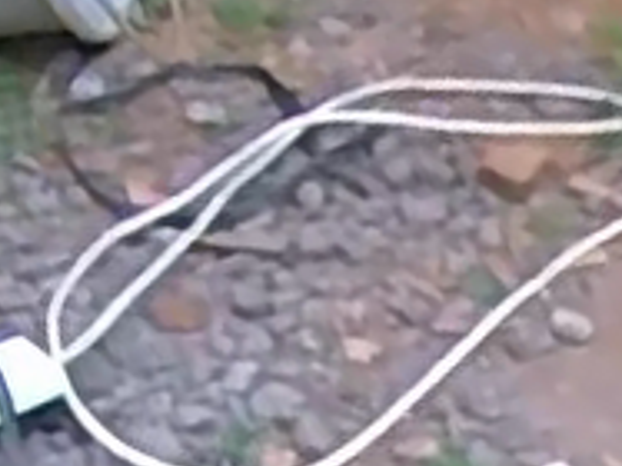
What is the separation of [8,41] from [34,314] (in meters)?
0.360

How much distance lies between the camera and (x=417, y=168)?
170.0cm

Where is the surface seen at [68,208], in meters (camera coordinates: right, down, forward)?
(-0.194, -0.020, 1.616)

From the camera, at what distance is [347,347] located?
1507mm

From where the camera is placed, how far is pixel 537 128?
1.707 meters

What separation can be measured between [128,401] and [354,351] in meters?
0.180

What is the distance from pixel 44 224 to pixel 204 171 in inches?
5.68

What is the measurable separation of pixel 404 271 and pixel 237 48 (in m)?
0.349

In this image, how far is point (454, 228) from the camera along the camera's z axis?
1638 mm

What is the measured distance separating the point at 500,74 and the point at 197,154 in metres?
0.296

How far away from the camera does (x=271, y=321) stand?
1530 mm

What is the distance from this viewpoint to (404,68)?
1823mm

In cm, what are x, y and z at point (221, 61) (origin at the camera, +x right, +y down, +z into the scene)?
(-8.1, -15.4, 182.3)

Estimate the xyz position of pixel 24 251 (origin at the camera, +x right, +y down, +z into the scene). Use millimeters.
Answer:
(-221, 14, 1566)

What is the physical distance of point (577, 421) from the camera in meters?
1.451

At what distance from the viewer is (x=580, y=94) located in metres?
1.773

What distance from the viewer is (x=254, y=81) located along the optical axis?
1.795 meters

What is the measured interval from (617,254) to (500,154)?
0.143 metres
